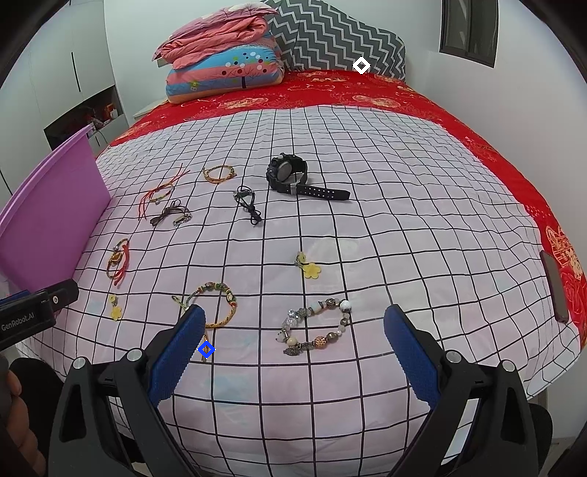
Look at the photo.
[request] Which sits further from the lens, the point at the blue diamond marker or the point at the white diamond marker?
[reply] the point at the white diamond marker
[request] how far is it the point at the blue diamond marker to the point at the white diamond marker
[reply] 76.0 inches
